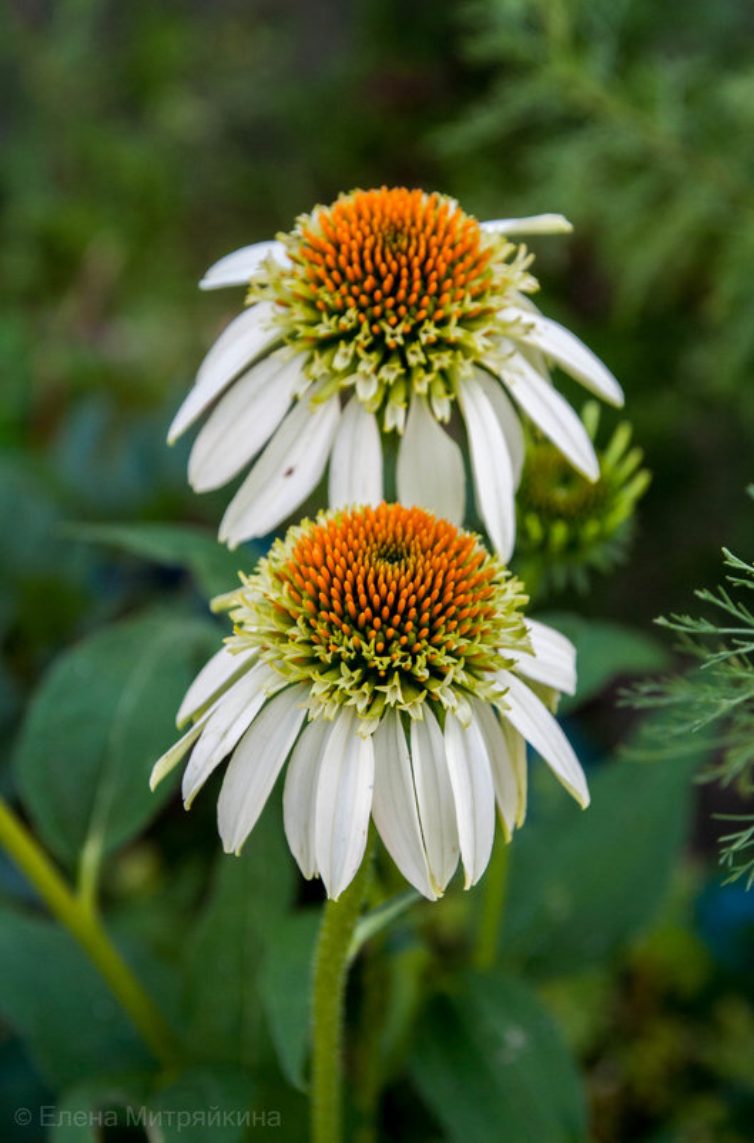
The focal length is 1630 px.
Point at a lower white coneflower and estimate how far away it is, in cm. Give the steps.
Location: (378, 696)
Edge pixels: (156, 764), (570, 649)
Apparent size = √((570 - 156)² + (764 - 649)²) = 430 px
Real size ≈ 5.9 cm
Distance = focal length × real size / apparent size = 1630 × 5.9 / 430 = 22.4 cm
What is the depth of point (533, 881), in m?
0.343
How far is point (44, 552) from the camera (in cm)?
40.3
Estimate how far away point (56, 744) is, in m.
0.310
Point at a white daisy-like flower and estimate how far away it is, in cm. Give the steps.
Location: (382, 366)
Edge pixels: (177, 414), (562, 328)
Apparent size = √((562 - 177)² + (414 - 328)²) = 394 px
Real size ≈ 6.1 cm
Distance = focal length × real size / apparent size = 1630 × 6.1 / 394 = 25.2 cm
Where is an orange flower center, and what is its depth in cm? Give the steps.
Location: (391, 583)
Edge pixels: (282, 572), (493, 595)
Apparent size = √((493 - 282)² + (595 - 572)²) = 212 px
Real size ≈ 2.9 cm
Distance = focal length × real size / apparent size = 1630 × 2.9 / 212 = 22.3 cm
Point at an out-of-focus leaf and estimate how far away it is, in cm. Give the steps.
Location: (237, 944)
Edge pixels: (211, 1058), (274, 793)
Apparent size = √((274 - 211)² + (1058 - 793)²) = 272 px
Real size ≈ 5.1 cm
Distance = focal length × real size / apparent size = 1630 × 5.1 / 272 = 30.6 cm
